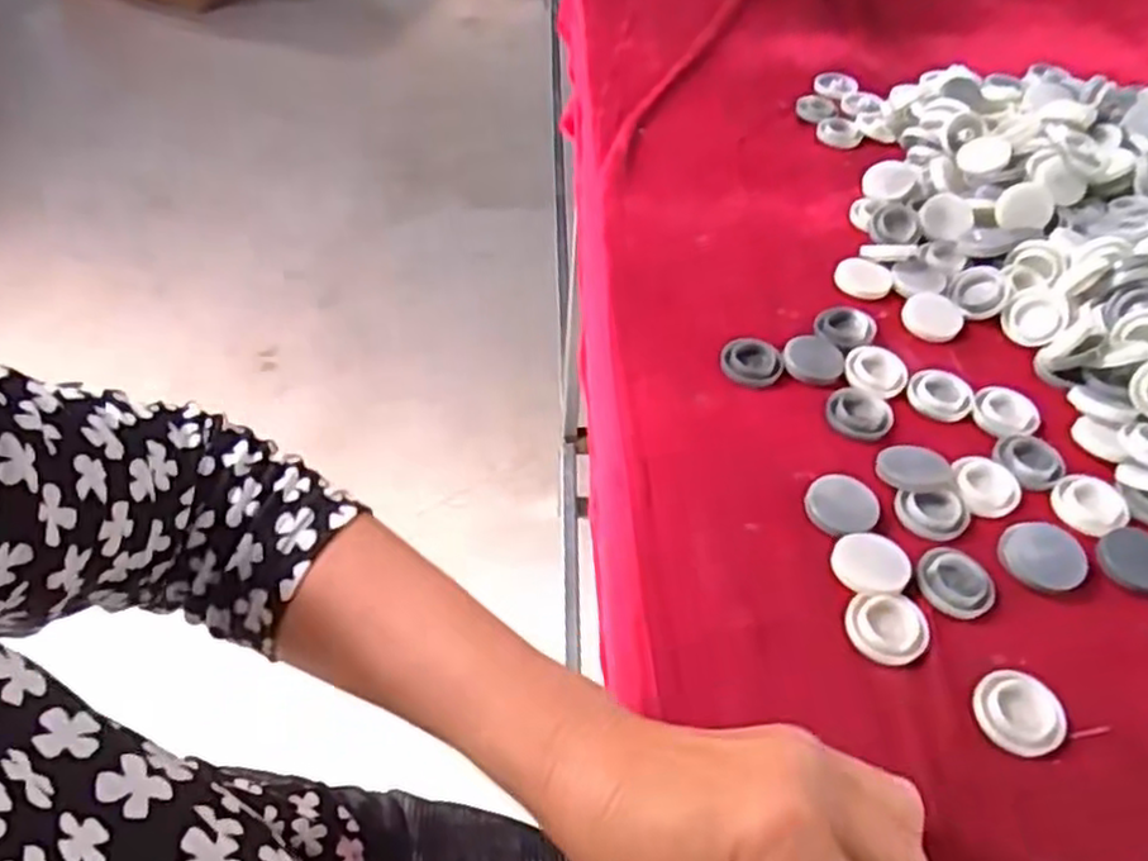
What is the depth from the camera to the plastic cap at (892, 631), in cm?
37.5
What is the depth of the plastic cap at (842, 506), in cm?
41.8
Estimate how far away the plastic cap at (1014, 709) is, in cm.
35.2
